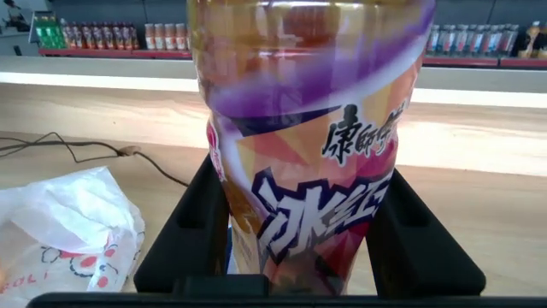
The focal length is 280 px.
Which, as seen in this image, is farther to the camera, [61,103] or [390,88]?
[61,103]

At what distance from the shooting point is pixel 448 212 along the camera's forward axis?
0.393 m

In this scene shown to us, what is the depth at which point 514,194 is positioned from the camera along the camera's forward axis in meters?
0.425

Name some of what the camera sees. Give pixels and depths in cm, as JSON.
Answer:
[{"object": "bottle", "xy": [309, 146], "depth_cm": 6.9}]

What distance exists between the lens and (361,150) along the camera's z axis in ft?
0.236

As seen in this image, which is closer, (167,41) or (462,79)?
(462,79)

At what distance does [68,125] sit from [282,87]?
709mm

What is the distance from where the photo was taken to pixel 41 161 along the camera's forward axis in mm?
526

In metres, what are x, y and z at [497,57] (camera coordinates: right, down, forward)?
(1.214, -0.521, 1.472)

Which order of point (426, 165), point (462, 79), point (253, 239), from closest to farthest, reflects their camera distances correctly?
point (253, 239) → point (462, 79) → point (426, 165)

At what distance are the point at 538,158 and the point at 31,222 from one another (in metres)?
0.755

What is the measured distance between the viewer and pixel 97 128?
0.598 meters

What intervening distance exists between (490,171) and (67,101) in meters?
0.818

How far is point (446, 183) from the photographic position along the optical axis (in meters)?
0.450

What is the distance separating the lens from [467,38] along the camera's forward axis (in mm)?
1471

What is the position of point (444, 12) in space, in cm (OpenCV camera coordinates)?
(99.1, -81.7, 157.6)

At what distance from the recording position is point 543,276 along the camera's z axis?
0.306 metres

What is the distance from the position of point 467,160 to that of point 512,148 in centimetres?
6.5
